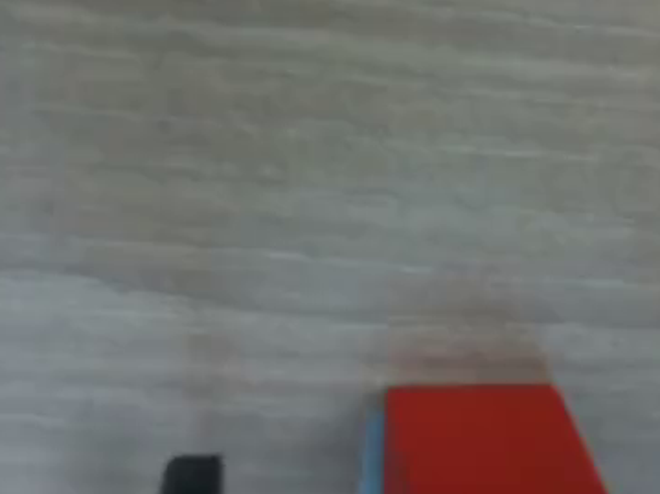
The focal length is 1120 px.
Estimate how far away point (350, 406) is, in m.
0.165
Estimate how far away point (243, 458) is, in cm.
16.7
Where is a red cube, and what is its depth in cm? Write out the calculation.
Position in the image: (486, 461)
Edge pixels: (385, 461), (591, 461)
Apparent span = 591 - 385 = 206 px
True span ≈ 2.7 cm
Depth = focal length · true span / apparent span = 1120 · 2.7 / 206 = 14.7 cm
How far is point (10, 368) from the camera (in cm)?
15.9
